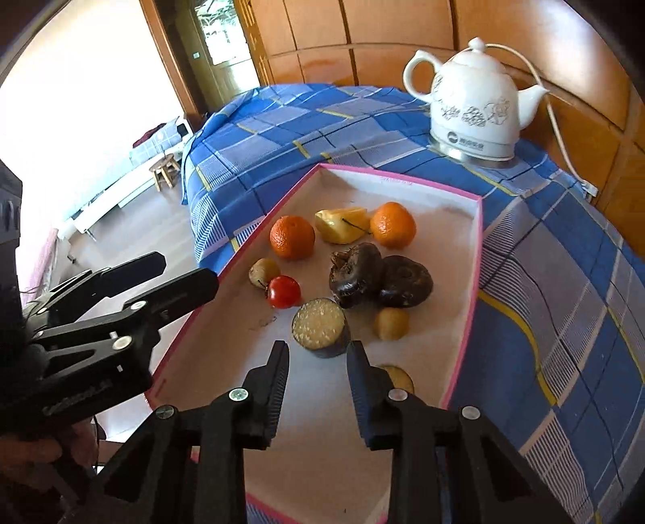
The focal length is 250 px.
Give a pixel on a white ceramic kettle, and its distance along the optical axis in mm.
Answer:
(473, 109), 215 mm

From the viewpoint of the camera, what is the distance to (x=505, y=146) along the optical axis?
0.774ft

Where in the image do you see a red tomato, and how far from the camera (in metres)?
[284, 292], 0.184 metres

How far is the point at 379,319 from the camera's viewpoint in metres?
0.16

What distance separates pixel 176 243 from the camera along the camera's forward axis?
115.8cm

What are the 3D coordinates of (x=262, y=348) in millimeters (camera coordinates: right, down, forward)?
(-42, 51, 182)

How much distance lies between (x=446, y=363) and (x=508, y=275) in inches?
3.75

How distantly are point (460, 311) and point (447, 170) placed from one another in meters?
0.21

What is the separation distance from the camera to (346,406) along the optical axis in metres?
0.15

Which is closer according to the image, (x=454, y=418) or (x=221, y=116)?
(x=454, y=418)

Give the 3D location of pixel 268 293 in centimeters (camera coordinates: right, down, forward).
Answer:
(-3.7, 0.9, 18.7)

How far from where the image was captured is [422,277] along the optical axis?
16.3cm

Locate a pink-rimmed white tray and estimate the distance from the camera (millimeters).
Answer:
(469,306), 142 millimeters

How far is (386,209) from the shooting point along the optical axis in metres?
0.19

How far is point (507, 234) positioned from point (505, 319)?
96 millimetres

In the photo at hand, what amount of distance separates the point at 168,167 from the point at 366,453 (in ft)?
7.18

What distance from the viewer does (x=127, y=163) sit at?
58.09 inches

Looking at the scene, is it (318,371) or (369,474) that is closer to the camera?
(369,474)

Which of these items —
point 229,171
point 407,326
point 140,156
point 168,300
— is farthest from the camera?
point 140,156

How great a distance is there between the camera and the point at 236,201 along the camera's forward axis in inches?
10.60
